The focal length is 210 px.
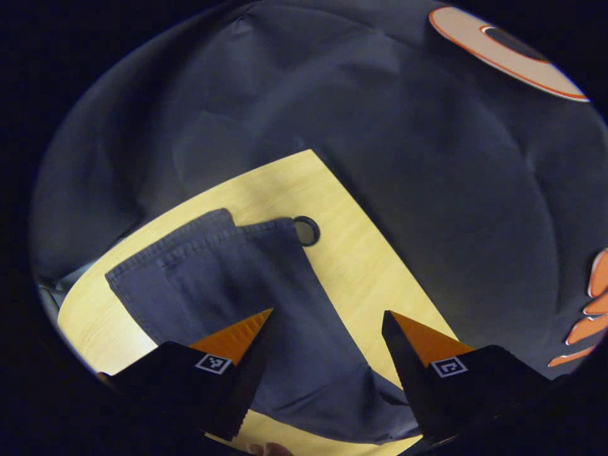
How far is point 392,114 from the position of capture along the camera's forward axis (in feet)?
0.86

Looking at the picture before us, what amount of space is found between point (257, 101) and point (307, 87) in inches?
5.83

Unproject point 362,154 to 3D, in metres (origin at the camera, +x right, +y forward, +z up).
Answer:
(0.112, 0.367, 0.166)

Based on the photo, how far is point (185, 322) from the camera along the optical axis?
0.21 metres

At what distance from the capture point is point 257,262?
0.29 m

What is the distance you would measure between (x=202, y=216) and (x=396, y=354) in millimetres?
300

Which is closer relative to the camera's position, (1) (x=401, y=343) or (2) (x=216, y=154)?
(1) (x=401, y=343)

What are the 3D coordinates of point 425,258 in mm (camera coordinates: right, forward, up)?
(269, 387, -78)

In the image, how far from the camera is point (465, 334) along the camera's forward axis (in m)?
0.38

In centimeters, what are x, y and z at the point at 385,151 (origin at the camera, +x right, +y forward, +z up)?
(14.3, 32.3, 16.0)

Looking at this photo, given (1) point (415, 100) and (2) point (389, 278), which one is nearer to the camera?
(1) point (415, 100)

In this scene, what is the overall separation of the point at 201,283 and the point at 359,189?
372 mm

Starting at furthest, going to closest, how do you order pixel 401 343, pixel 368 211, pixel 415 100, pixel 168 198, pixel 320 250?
pixel 168 198 > pixel 368 211 > pixel 320 250 > pixel 415 100 > pixel 401 343

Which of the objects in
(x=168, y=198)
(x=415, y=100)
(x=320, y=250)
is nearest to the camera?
(x=415, y=100)

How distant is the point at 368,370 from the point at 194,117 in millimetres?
800

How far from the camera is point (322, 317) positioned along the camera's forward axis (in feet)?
0.95

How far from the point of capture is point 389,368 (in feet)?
0.97

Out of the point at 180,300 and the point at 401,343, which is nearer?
the point at 401,343

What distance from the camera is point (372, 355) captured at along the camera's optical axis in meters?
0.30

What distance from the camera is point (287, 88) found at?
0.35m

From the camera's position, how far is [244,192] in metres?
0.34

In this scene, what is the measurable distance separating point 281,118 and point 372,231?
0.38m

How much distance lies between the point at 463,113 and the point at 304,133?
0.35m
